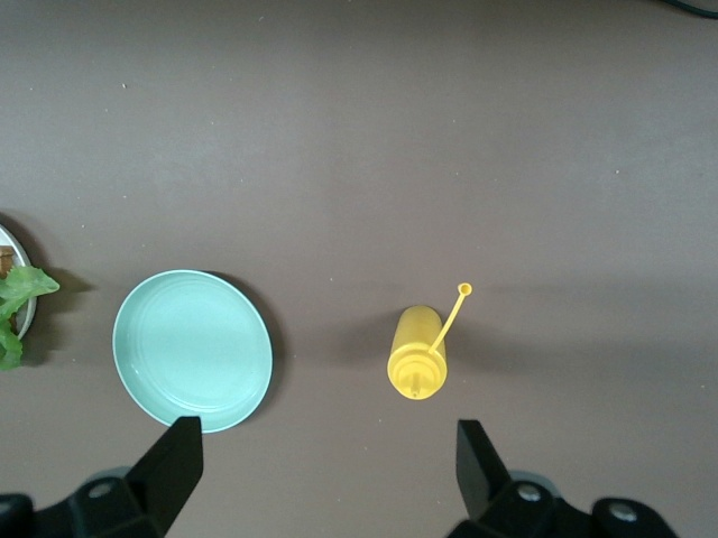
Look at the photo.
The depth of pixel x=513, y=285 is forty-seven centimetres.
Pixel x=405, y=44 is at a depth of forty-four centimetres.
The 3D distance between pixel x=285, y=117 and pixel x=693, y=341 comes to forty-nine centimetres.
In this image, the depth of pixel x=383, y=241 is roughly forty-eight centimetres.
